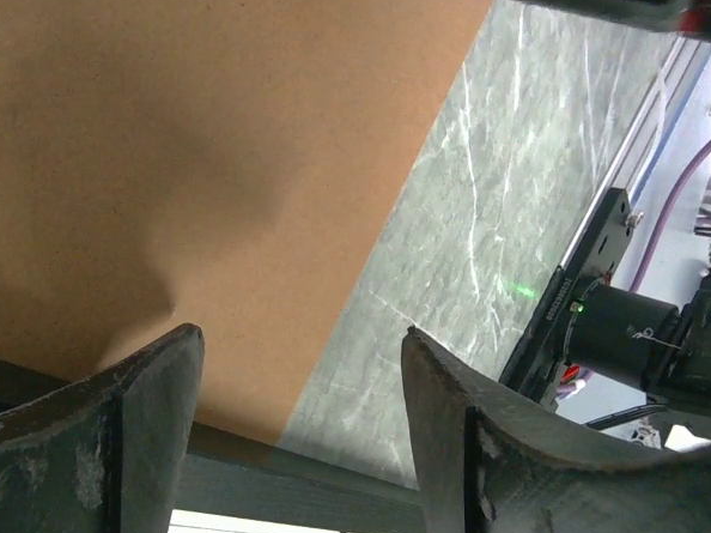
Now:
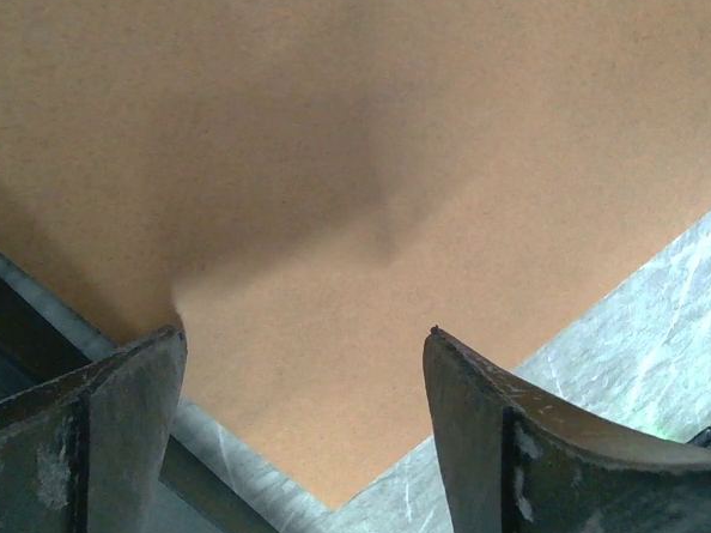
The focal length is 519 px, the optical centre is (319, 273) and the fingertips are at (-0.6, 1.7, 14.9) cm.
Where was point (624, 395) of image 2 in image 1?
[465, 282]
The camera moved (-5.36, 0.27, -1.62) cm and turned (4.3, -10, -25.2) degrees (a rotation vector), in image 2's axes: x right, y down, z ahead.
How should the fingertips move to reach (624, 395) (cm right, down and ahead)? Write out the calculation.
Same point in image 1: (465, 282)
Lens distortion: small
With the camera's turn undone = (465, 282) rotated by (-4.3, 10, 25.2) degrees = (539, 408)
Disparity in x = 539 - 624 = -85 px
Pixels from centre = 539 - 319 = 220 px
Depth = (focal length * move right - pixels from centre * move ahead) / disparity = (519 * (-5.36) - 220 * (-1.62)) / (-85) = (-2781.84 - (-356.4)) / (-85) = -2425.44 / (-85) = 28.5 cm
Right of the camera: about 17.0 cm
Down from the camera: about 6.8 cm
Offset = (right, down, depth) - fingertips = (17.0, 6.8, 28.5) - (-0.6, 1.7, 14.9) = (17.6, 5.1, 13.6) cm
Would closing now pinch that exact spot? no
